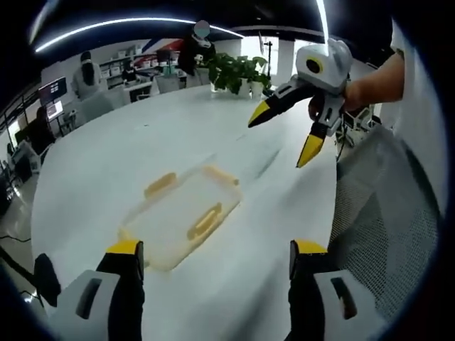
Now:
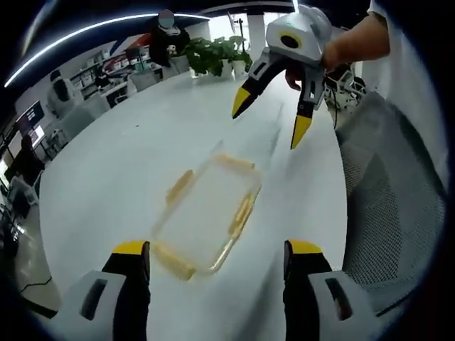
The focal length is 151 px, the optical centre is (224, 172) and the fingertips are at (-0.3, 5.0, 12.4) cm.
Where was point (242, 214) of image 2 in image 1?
[204, 224]
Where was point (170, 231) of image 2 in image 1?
[140, 223]
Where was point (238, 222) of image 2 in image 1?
[199, 229]
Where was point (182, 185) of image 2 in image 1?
[162, 185]
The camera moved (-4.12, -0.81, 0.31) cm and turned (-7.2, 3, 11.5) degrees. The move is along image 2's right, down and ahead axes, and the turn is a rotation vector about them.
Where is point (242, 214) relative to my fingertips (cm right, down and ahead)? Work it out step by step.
In image 1: (204, 224)
Lens distortion: small
Corrected for the turn = (204, 224) rotated by (7.2, -3, -11.5) degrees = (205, 208)
Parallax in x = 205 - 242 = -37 px
Pixels from centre = 205 - 224 = -19 px
Depth = (focal length * move right - pixels from centre * move ahead) / parallax = (151 * (-4.12) - (-19) * 0.31) / (-37) = (-622.12 - (-5.89)) / (-37) = -616.23 / (-37) = 16.7 cm
Right of the camera: about 2.0 cm
Down from the camera: about 4.8 cm
From the fingertips = (right, down, depth) - fingertips = (2.0, 4.8, 16.7) - (-0.3, 5.0, 12.4) = (2.3, -0.2, 4.3) cm
Is that point where the fingertips would close? no
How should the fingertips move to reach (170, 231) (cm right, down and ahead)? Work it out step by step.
In image 1: (140, 223)
Lens distortion: too large to triangulate
Depth by eye: about 18.7 cm
Right of the camera: about -7.3 cm
Down from the camera: about 8.2 cm
From the fingertips = (right, down, depth) - fingertips = (-7.3, 8.2, 18.7) - (-0.3, 5.0, 12.4) = (-7.0, 3.2, 6.3) cm
Is that point where the fingertips would close? no
